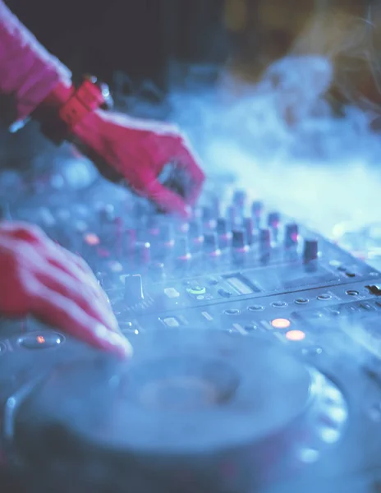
Input: Find the depth of the button at x=40, y=341.
Output: 526 mm
Input: Which of these two is further from the camera: the fader knob at x=133, y=289, point x=58, y=39?
Output: Point x=58, y=39
Input: What is the distance between the camera and the knob at x=239, y=246?
Output: 667 mm
Input: In this image, is point x=264, y=402 over 730 mm away from the camera? (yes/no)
Output: No
Input: More than 310 mm between the camera and point x=211, y=283? (yes/no)
Output: Yes
Input: Tell me the distance from the camera to point x=298, y=380.
Output: 457 mm
